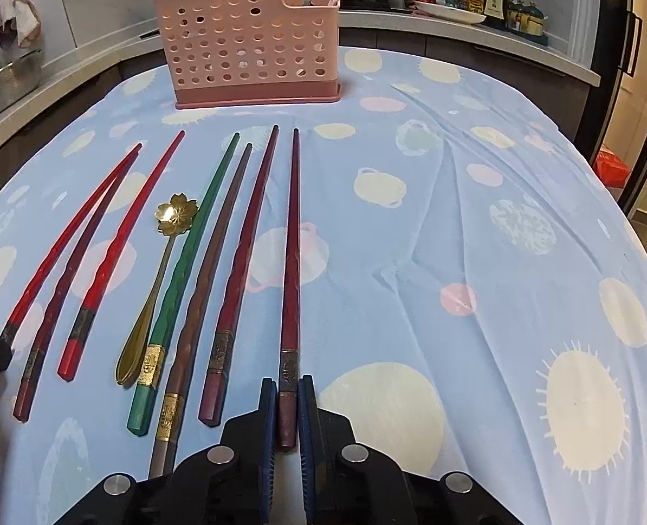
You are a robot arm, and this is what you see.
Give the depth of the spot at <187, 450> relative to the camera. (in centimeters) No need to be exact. The depth is 10 centimeters.
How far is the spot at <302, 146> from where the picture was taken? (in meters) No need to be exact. Roughly 0.25 meters from the viewpoint.
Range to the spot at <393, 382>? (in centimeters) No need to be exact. The depth is 12 centimeters.
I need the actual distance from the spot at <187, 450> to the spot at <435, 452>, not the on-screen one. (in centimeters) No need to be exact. They're about 9 centimeters apart.
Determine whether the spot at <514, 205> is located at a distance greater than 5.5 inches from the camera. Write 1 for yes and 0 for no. 1
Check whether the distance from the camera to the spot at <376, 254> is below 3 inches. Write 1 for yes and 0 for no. 0
